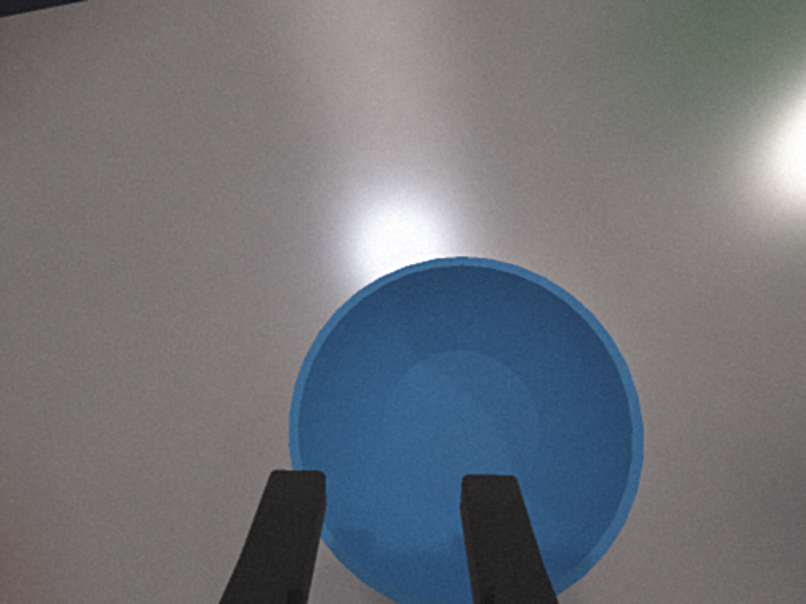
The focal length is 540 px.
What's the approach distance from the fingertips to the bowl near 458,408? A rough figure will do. 92mm
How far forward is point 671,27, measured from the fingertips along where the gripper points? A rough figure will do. 178mm
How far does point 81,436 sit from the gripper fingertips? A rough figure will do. 165mm
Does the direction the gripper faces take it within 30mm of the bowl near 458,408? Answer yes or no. no
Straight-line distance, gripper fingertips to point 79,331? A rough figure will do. 179mm
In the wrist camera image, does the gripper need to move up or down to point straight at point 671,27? up
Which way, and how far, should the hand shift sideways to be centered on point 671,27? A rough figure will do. right by 113mm
